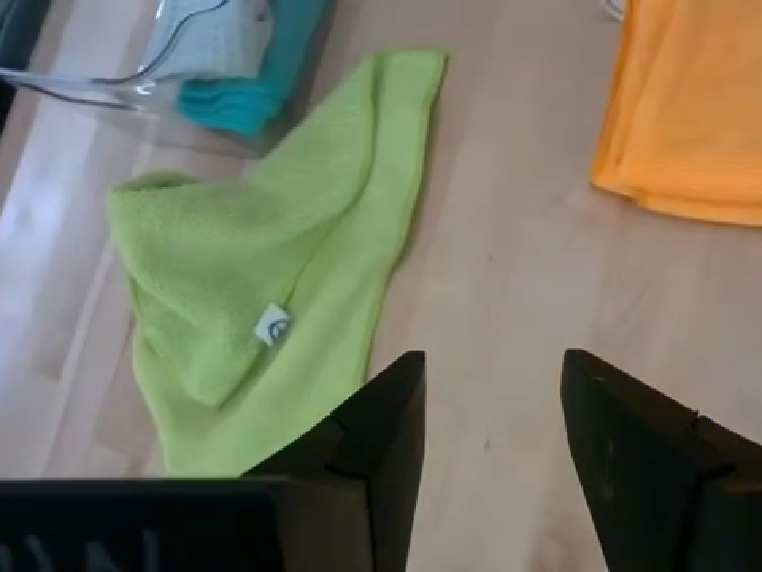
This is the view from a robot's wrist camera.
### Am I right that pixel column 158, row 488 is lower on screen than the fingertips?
yes

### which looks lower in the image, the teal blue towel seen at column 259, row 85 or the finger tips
the finger tips

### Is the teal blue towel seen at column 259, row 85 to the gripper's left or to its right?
left

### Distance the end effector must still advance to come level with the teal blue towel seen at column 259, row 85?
22.0 centimeters

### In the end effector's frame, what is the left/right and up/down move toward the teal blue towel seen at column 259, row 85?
left by 11.7 centimeters, then up by 6.6 centimeters

